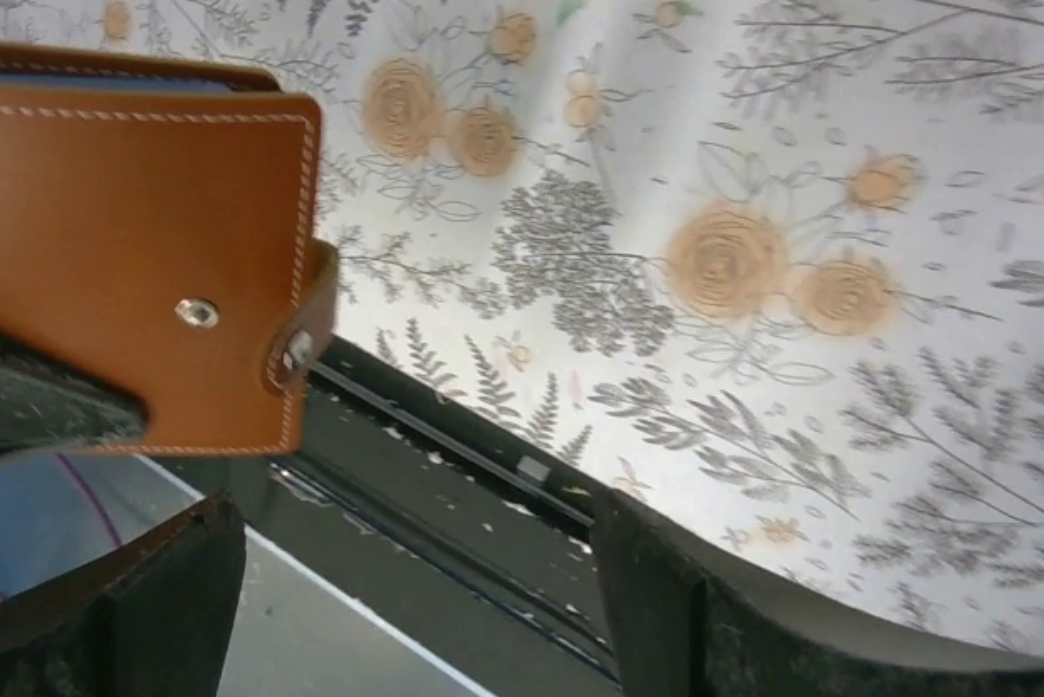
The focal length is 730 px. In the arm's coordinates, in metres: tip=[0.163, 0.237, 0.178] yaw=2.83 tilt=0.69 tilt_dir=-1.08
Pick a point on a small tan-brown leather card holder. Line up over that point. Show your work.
Small tan-brown leather card holder: pixel (101, 175)
Spot straight below the gripper: (648, 302)
Error right in the picture ≈ -0.055 m
Error up in the picture ≈ 0.064 m
Picture right, in the arm's axes = (cos(yaw), sin(yaw)) = (cos(2.83), sin(2.83)) = (-0.952, 0.307)
Picture up, in the arm's axes = (-sin(yaw), cos(yaw)) = (-0.307, -0.952)
Move = error right · picture right + error up · picture up = -0.055 · (-0.952, 0.307) + 0.064 · (-0.307, -0.952) = (0.033, -0.078) m
Goal = tip + move = (0.163, 0.237) + (0.033, -0.078) = (0.196, 0.159) m
Distance to move = √(0.033² + (-0.078)²) = 0.085 m
Lined up to begin with (within 0.02 m)? 0.085 ≥ 0.02, so no
